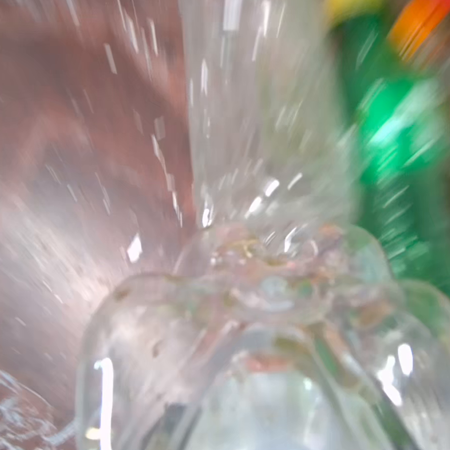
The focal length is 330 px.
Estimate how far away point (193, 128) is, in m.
0.192
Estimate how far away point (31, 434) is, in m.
0.190
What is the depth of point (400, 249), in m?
0.142
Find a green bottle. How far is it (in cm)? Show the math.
Pixel: (393, 101)
Opposite edges: (358, 145), (445, 128)
Size in the image = sqrt((445 - 358)^2 + (145 - 128)^2) = 89 px
Physical size ≈ 3.8 cm
Depth = focal length * physical size / size in the image = 330 * 3.8 / 89 = 14.1 cm
